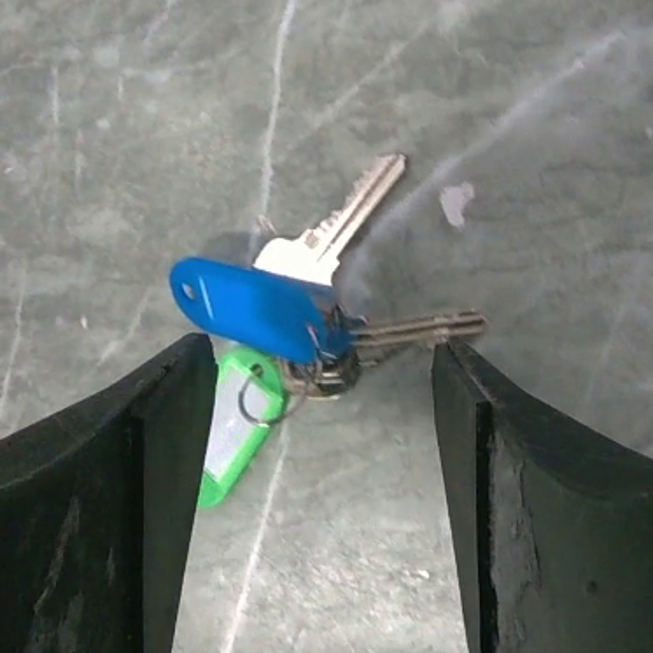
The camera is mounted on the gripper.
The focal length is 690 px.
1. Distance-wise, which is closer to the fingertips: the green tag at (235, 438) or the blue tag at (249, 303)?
the blue tag
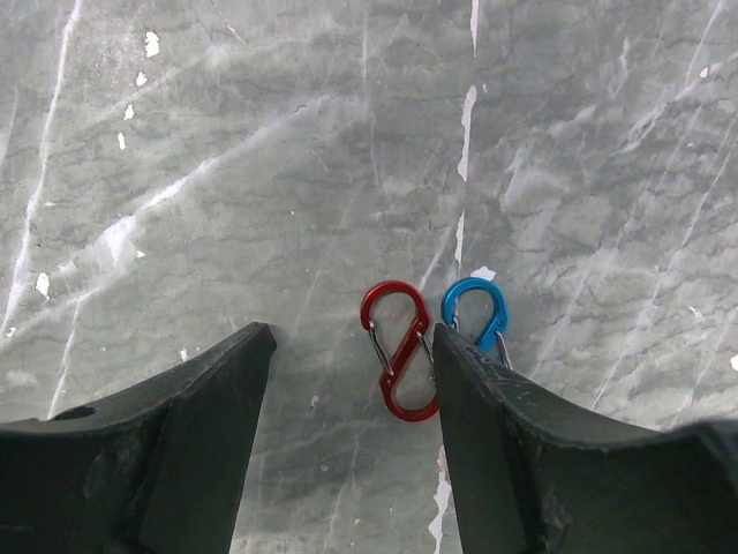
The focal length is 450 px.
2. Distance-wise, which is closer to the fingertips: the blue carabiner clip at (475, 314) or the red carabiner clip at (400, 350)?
the red carabiner clip
